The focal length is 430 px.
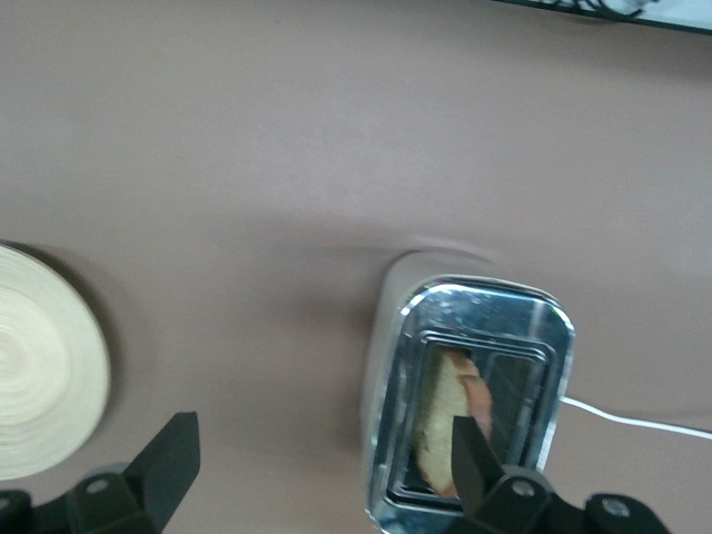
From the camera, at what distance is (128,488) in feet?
0.36

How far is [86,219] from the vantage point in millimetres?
518

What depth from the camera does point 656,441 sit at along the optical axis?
1.860 ft

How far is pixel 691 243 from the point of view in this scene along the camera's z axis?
1.716 feet

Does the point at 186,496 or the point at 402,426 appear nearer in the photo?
the point at 402,426

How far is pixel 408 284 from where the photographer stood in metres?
0.39

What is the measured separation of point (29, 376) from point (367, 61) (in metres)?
0.57

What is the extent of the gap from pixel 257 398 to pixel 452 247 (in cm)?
31.3

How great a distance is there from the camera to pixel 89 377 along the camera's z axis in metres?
0.53

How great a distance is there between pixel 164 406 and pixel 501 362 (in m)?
0.43

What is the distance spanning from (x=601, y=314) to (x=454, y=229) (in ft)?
0.71

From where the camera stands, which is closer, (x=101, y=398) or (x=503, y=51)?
(x=503, y=51)

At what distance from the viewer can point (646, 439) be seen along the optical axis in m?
0.57

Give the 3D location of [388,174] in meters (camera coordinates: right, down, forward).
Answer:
(0.035, -0.112, 0.509)

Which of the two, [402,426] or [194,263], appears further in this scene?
[194,263]

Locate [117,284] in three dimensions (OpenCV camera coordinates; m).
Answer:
(-0.300, 0.019, 0.532)

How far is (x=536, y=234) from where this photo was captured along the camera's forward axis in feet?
1.71
